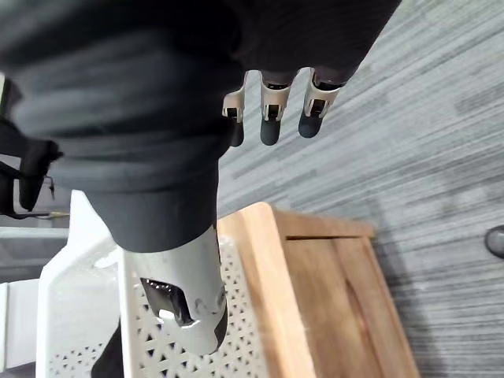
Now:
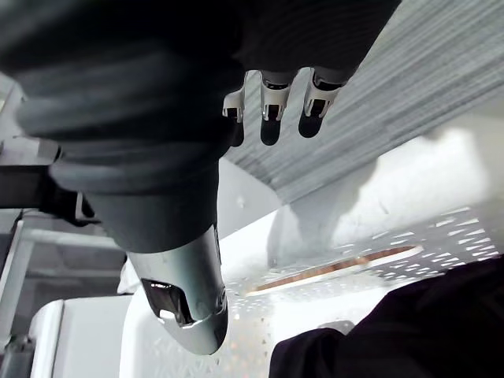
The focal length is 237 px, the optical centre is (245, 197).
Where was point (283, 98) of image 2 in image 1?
on the gripper
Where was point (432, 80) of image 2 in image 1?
hidden
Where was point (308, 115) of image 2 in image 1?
on the gripper
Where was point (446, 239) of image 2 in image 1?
hidden
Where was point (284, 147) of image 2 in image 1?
hidden
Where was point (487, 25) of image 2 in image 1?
[364, 60]
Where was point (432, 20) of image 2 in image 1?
hidden
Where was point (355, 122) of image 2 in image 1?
hidden
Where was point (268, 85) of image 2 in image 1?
on the gripper
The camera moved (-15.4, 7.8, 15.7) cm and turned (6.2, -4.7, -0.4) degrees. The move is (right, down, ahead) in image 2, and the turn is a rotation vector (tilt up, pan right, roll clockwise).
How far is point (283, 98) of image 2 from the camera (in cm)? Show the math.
Same point in image 1: it moves with the camera, so can't triangulate
Depth ~ 15.4 cm
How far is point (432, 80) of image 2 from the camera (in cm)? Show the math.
Same point in image 1: hidden, so can't triangulate
Depth ~ 57.0 cm
